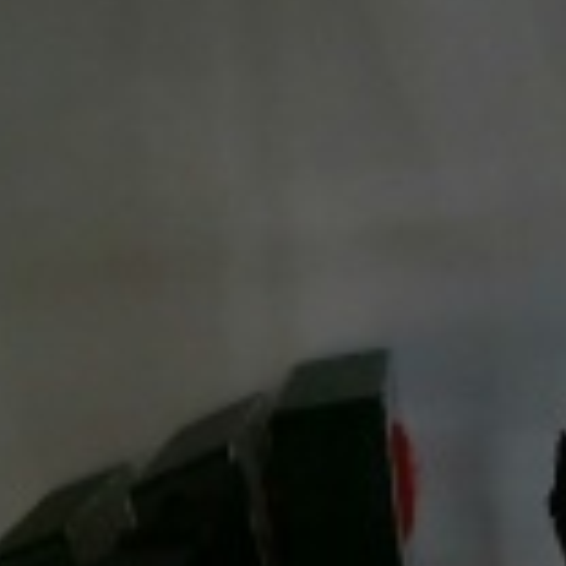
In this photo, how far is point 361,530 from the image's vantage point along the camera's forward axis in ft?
0.48

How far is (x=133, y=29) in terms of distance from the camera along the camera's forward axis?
178 mm

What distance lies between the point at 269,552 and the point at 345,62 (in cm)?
7.4

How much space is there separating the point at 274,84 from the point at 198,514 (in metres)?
0.08

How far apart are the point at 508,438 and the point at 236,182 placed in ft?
0.23

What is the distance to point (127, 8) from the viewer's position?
0.583ft

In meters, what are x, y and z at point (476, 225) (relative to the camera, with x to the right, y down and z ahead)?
(0.039, -0.009, 0.172)

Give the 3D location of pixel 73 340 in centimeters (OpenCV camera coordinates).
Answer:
(-4.4, 0.9, 18.6)

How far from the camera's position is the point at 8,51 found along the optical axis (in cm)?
18.2

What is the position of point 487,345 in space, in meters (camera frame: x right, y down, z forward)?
(0.042, 0.010, 0.173)

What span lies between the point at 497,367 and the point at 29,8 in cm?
10.9

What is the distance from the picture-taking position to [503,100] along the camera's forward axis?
16.9 cm

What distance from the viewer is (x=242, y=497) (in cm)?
14.1

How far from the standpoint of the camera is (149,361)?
0.18m

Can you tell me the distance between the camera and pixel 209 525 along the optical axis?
0.391 feet

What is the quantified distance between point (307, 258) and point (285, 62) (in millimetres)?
29

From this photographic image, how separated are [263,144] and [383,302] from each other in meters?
0.03

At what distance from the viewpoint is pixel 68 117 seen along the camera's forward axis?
7.15 inches
